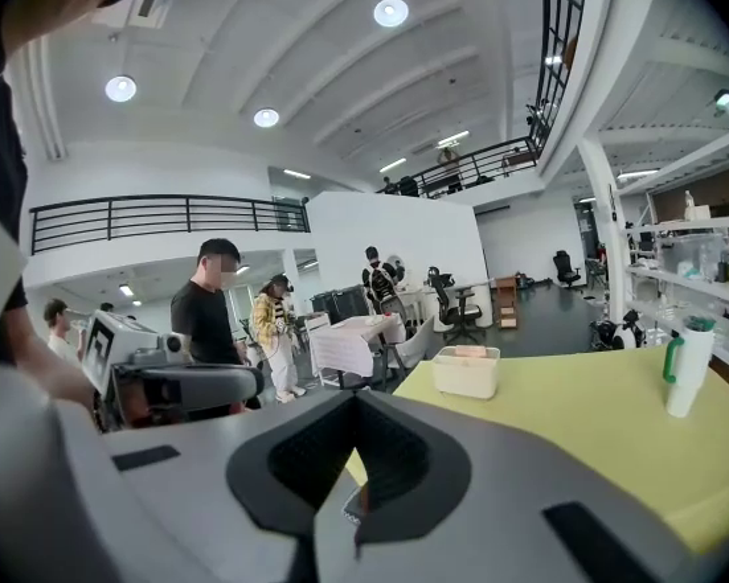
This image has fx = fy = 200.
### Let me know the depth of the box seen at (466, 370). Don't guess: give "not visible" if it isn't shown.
~0.58 m

